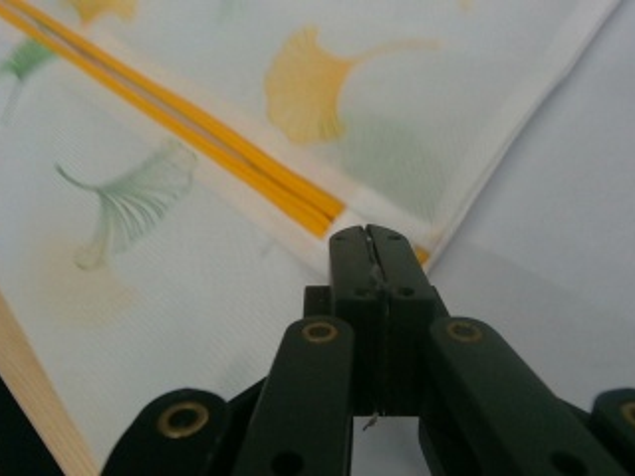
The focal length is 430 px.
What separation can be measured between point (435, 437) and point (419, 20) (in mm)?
136

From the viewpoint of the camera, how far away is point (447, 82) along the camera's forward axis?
135 millimetres

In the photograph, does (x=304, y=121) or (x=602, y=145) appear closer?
(x=602, y=145)

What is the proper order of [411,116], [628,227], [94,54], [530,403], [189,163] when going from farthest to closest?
1. [94,54]
2. [189,163]
3. [411,116]
4. [628,227]
5. [530,403]

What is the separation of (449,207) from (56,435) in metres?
0.154

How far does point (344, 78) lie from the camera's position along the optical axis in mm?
148

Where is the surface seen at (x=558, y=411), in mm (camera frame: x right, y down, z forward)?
(29, 21, 51)

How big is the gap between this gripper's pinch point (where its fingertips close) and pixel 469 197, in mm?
35

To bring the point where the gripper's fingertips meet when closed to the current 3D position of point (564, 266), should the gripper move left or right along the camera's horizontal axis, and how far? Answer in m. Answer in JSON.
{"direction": "right", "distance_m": 0.050}

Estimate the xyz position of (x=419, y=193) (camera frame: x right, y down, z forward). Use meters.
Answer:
(0.029, -0.013, 0.123)

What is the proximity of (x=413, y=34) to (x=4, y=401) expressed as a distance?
0.879ft

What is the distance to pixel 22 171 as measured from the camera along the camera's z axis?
18.8 cm

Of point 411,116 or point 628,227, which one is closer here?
point 628,227

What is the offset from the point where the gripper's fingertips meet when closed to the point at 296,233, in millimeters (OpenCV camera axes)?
(-18, -8, 19)

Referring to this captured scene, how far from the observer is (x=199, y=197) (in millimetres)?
149

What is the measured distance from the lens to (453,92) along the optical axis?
0.133 meters

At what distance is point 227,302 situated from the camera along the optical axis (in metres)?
0.131

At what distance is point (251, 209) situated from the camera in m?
0.140

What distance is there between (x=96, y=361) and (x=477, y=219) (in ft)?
0.408

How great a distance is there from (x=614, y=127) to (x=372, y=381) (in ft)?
0.325

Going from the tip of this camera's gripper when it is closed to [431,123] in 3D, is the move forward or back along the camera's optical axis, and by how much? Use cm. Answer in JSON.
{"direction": "forward", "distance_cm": 1.9}

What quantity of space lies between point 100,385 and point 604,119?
6.60 inches

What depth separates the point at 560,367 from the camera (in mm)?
98

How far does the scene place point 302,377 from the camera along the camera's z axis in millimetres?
58

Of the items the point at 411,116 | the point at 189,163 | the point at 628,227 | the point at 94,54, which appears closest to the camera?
the point at 628,227

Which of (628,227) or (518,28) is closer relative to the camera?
(628,227)

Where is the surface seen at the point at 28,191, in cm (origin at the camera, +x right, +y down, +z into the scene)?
(-12.0, -1.9, 18.1)
